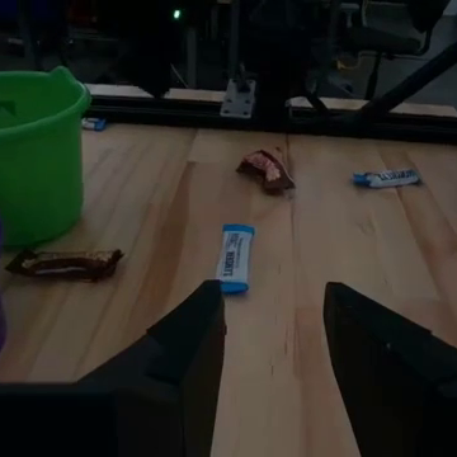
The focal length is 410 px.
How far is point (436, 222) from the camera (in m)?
0.474
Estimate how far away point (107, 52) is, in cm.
372.5
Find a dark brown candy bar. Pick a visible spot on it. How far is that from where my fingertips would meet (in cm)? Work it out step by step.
Where the fingertips would meet: pixel (280, 303), depth ≈ 11.0 cm
Dark brown candy bar: pixel (57, 265), depth ≈ 37.1 cm
Forward = object depth - fingertip depth = 37.1 - 11.0 = 26.1 cm
Right of the fingertips ≈ -17.8 cm
Down from the fingertips ≈ 1.2 cm
Straight-line distance = sqrt(forward^2 + right^2 + down^2) = sqrt(26.1^2 + (-17.8)^2 + 1.2^2) = 31.6 cm
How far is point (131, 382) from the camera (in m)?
0.058
